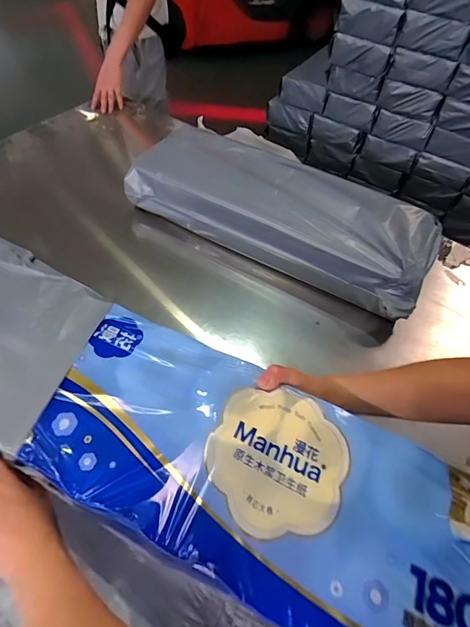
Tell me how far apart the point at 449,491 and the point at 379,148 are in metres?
1.539

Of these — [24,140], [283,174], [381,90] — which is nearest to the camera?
[283,174]

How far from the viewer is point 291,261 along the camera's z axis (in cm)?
69.9

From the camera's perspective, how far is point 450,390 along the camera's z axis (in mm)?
429

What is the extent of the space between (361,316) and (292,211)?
23.5 cm

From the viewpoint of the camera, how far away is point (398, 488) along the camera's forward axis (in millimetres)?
412

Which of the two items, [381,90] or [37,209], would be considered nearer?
[37,209]

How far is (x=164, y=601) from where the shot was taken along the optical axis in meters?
0.445

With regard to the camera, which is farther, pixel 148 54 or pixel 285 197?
pixel 148 54

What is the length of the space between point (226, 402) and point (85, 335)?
0.635ft

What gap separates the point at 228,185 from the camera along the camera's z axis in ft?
2.384

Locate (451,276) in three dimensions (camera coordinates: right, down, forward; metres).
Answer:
(0.445, -0.078, 0.769)

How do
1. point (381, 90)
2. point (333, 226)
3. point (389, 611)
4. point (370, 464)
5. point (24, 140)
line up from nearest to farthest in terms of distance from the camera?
point (389, 611) < point (370, 464) < point (333, 226) < point (24, 140) < point (381, 90)

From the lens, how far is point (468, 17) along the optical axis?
120.5 cm

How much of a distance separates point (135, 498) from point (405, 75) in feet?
5.477

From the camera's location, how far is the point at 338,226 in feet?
2.180

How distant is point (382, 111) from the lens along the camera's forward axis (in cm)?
148.2

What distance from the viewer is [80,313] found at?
48.4 cm

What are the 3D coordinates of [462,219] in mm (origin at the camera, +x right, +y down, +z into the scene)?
(980, -408, 1586)

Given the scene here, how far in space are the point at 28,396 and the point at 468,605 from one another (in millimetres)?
474

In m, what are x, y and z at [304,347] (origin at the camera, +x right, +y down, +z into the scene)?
(0.131, 0.060, 0.712)

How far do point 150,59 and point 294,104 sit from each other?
718mm
